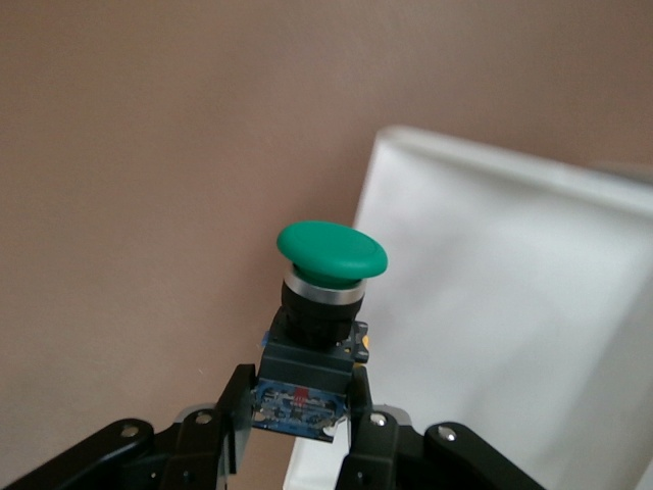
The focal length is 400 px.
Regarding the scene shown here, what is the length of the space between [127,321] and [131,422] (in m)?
0.27

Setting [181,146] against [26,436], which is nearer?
[181,146]

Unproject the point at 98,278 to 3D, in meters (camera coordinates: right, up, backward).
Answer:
(-0.204, -0.028, -0.347)

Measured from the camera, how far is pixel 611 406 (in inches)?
9.74

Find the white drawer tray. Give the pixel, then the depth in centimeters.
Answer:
(510, 305), 24.6 centimeters

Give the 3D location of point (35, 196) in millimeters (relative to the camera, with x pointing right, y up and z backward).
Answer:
(-249, 42, -330)

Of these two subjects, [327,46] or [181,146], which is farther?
[181,146]

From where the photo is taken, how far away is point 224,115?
0.29 m

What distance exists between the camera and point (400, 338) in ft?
0.88

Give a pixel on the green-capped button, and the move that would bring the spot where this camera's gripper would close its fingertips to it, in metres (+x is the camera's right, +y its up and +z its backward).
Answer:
[329, 255], offset (0.011, 0.057, 0.036)

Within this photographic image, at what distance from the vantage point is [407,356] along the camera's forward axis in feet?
0.89

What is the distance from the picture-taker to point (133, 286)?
13.60 inches

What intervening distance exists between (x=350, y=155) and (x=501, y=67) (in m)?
0.12

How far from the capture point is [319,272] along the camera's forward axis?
0.417 ft

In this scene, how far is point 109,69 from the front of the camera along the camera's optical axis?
0.29 m

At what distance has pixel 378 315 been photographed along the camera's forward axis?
26.9 centimetres

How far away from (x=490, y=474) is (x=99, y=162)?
1.108 feet

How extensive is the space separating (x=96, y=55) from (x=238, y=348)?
258 mm

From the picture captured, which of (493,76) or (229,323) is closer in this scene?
(493,76)
